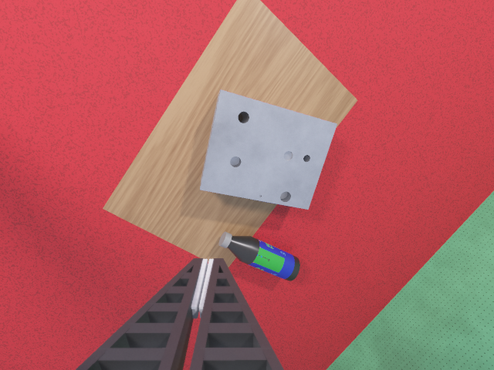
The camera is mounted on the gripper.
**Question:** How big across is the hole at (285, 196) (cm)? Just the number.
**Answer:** 2.0

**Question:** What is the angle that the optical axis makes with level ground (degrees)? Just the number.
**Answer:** 71

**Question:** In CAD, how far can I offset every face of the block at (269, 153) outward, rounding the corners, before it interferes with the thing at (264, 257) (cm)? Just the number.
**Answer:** 8.9

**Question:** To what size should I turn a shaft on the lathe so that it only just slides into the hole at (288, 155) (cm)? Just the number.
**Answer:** 1.6

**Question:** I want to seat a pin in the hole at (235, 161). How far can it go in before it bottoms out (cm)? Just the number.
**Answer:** 1.8

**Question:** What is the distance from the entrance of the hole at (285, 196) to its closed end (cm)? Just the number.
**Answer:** 1.7

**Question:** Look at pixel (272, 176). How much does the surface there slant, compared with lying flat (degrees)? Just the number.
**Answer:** 0

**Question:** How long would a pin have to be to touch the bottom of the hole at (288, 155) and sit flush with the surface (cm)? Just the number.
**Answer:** 0.6

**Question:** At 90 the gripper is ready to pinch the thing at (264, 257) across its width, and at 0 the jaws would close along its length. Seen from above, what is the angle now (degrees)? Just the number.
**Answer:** 30

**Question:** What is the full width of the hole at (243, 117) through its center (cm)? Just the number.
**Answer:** 1.8

